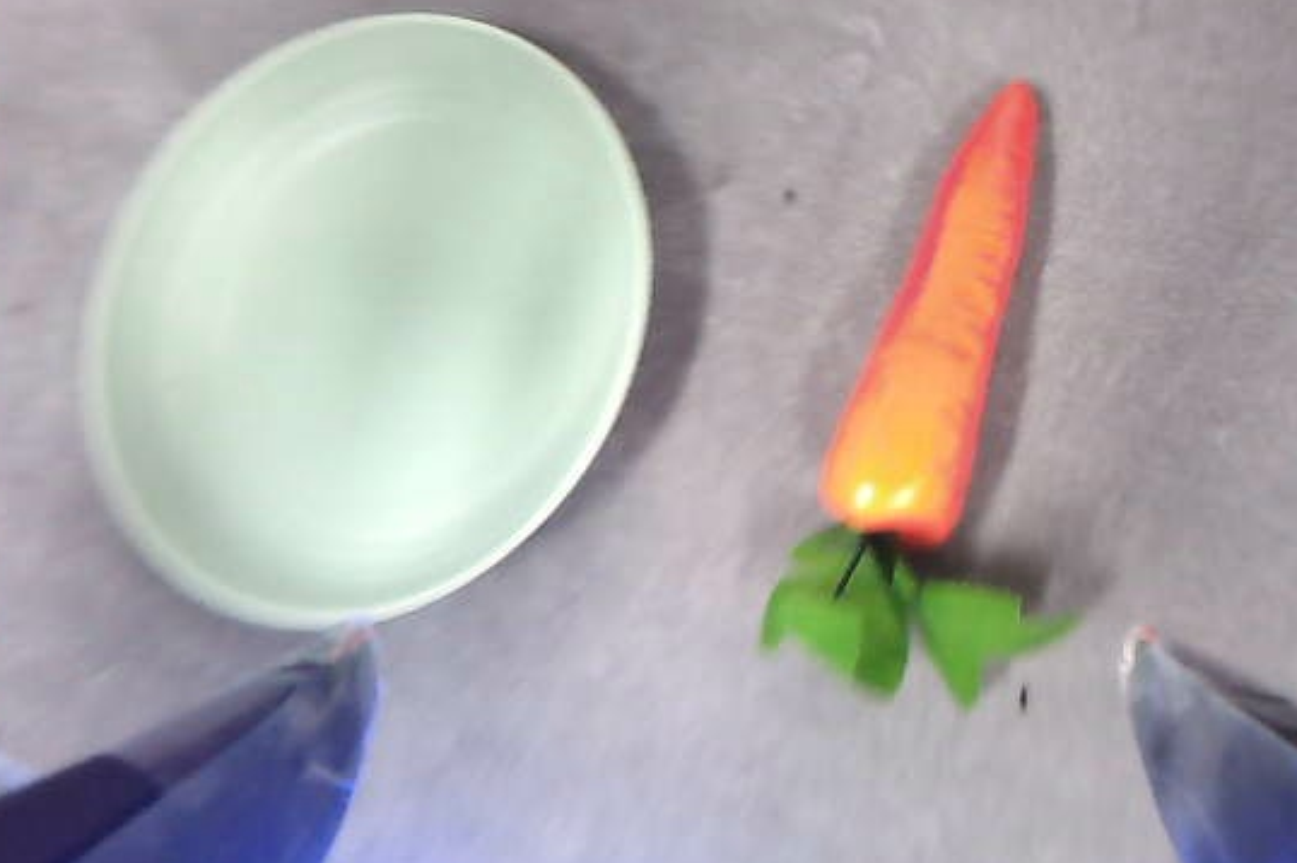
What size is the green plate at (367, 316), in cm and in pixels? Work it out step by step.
Actual span ~ 20.0 cm
Opposite edges: (198, 598), (529, 46)
Apparent span = sqrt((529 - 198)**2 + (598 - 46)**2) = 644 px
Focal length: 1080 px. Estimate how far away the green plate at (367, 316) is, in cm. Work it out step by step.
Depth = focal length * actual span / apparent span = 1080 * 20.0 / 644 = 33.5 cm
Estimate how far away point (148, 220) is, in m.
0.382
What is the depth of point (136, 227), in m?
0.378
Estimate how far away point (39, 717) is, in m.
0.371
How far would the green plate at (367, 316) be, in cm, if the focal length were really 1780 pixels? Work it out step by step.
Depth = focal length * actual span / apparent span = 1780 * 20.0 / 644 = 55.3 cm
